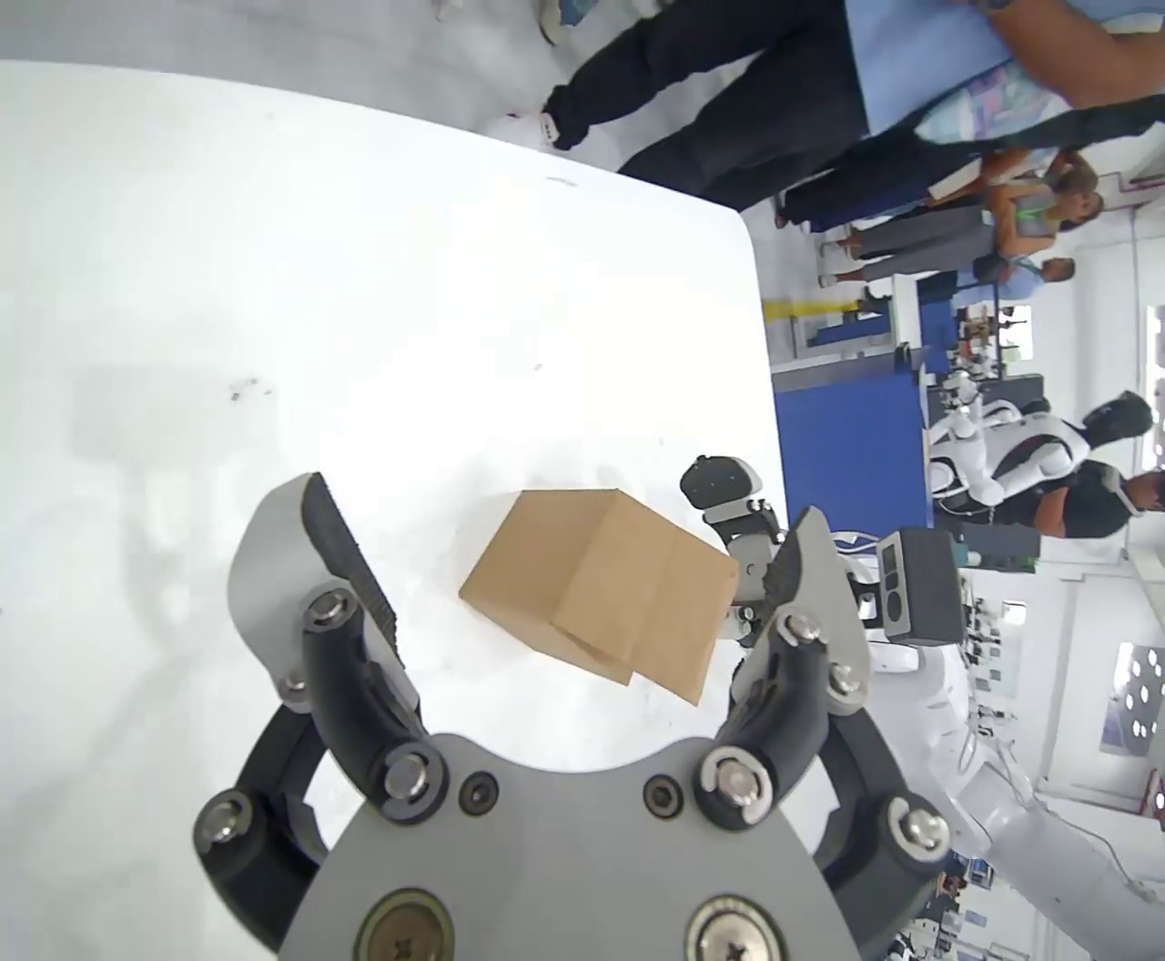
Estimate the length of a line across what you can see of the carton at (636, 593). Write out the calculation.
Real size ≈ 14.1 cm
Opposite edges: (493, 536), (719, 627)
Apparent size = √((719 - 493)² + (627 - 536)²) = 244 px
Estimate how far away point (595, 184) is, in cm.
34.4
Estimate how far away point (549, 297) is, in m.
0.311
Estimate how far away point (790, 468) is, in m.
1.162
